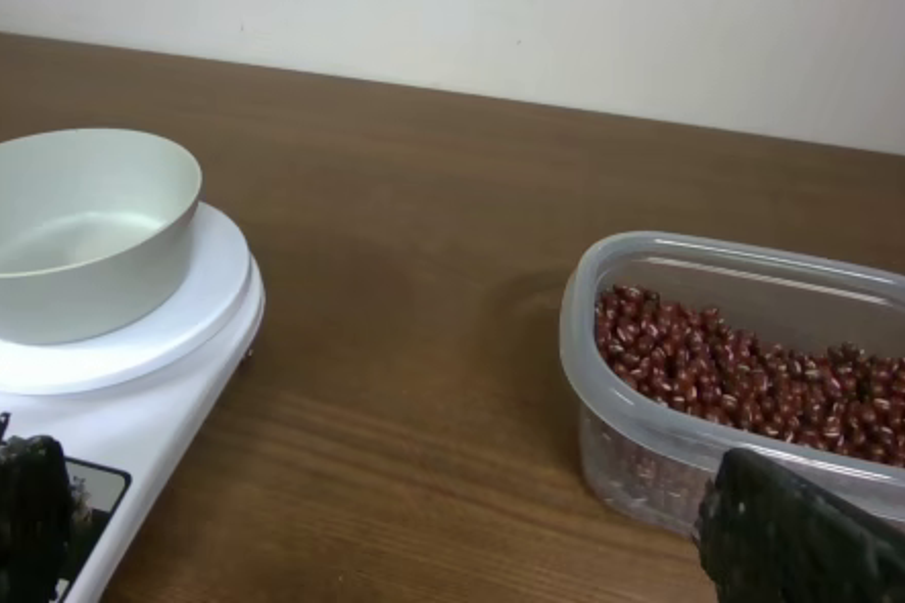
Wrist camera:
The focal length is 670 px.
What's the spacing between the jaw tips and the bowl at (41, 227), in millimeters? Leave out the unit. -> 297
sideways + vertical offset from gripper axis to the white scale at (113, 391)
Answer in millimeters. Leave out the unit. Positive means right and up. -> [-118, -102]
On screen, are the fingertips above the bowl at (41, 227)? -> no
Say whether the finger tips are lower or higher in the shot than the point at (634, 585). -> higher
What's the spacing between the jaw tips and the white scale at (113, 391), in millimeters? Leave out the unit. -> 216
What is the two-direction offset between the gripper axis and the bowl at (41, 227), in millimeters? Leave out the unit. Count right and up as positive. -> [-179, -64]
